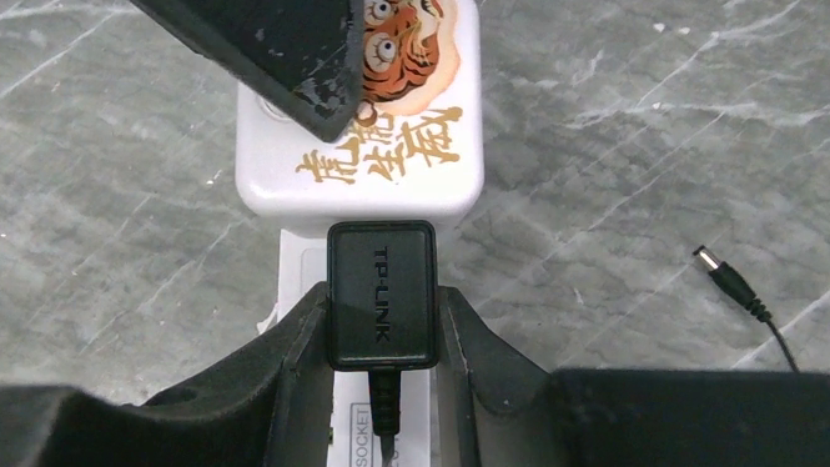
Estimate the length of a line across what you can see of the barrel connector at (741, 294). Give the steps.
Real span ~ 5.0 cm
Opposite edges: (699, 247), (788, 346)
Span in the image = sqrt((788 - 699)**2 + (346 - 247)**2) = 133 px
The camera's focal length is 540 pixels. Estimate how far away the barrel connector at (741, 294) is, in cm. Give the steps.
Distance = focal length * real span / span in the image = 540 * 5.0 / 133 = 20.3 cm
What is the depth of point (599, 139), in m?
0.217
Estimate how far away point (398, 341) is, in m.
0.124
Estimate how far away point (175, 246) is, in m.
0.205
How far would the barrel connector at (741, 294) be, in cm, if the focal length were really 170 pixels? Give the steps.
Distance = focal length * real span / span in the image = 170 * 5.0 / 133 = 6.4 cm
